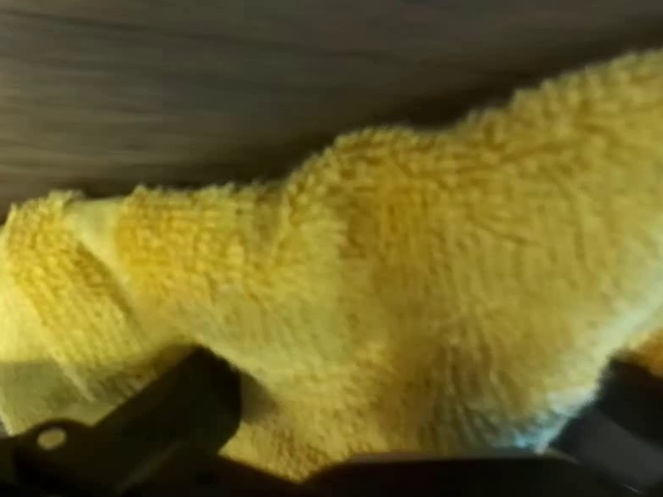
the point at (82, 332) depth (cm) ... 12.4
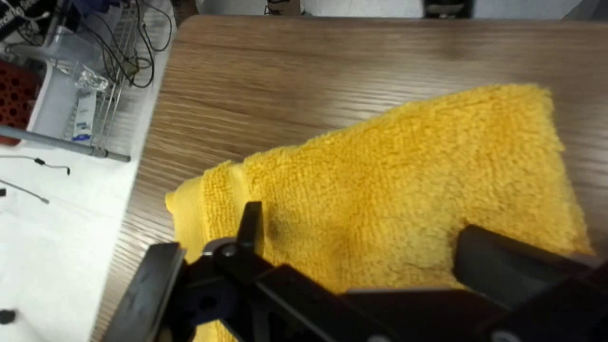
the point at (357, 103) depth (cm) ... 17.5
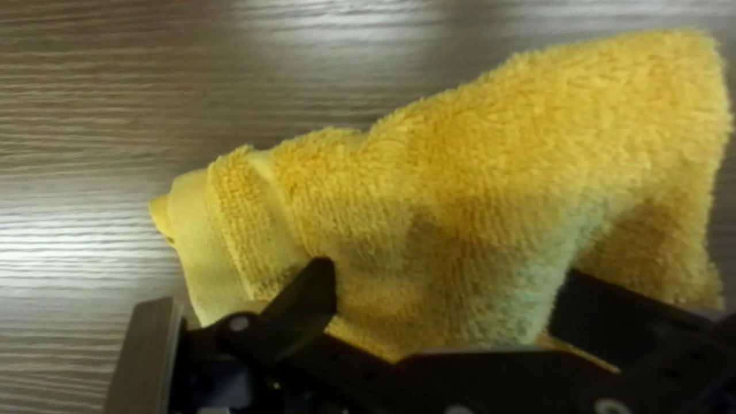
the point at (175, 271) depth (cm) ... 17.6
